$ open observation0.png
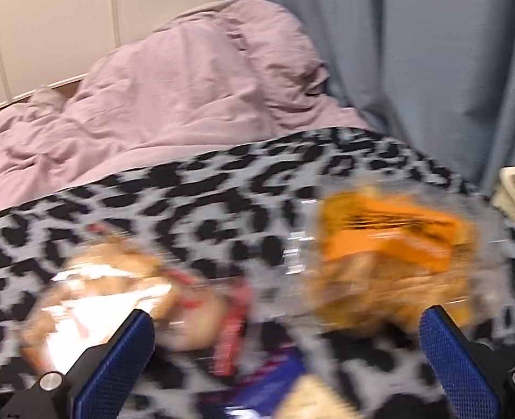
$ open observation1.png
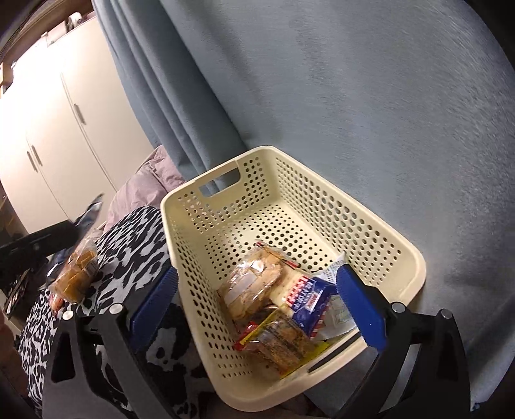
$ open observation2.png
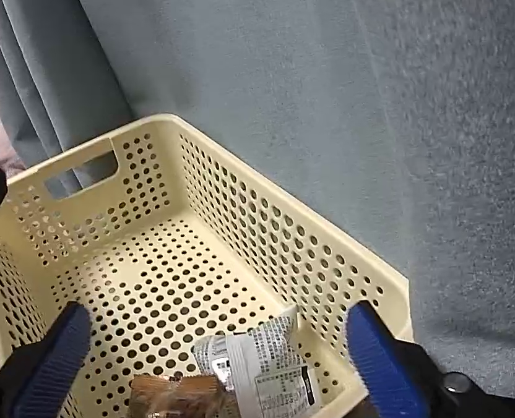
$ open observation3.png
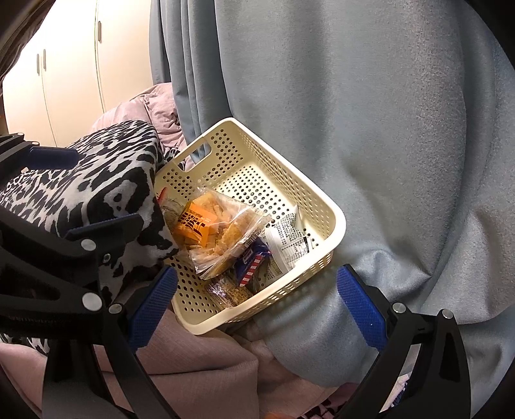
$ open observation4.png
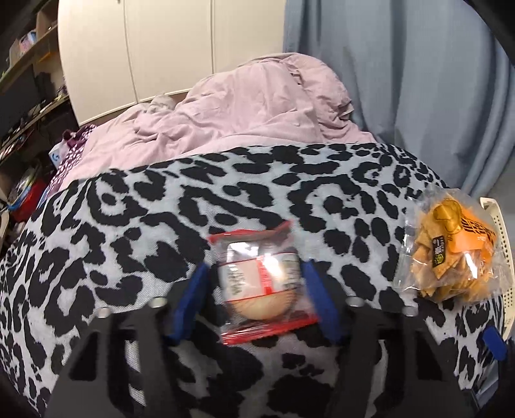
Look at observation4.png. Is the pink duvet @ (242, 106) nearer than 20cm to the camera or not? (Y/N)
N
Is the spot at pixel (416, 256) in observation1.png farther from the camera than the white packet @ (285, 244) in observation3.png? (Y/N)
N
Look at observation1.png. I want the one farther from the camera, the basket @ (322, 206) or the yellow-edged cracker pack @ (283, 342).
the basket
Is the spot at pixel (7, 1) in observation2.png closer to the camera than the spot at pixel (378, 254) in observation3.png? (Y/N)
N
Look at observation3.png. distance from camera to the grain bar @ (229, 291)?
21cm
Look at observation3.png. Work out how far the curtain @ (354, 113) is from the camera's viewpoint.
18cm
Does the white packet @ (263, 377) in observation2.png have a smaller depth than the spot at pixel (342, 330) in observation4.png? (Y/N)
N
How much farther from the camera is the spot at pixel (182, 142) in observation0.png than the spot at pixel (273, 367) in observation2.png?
32cm
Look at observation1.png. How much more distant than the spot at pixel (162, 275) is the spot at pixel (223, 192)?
22cm
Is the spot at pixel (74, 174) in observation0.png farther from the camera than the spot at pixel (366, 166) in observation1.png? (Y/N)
Y
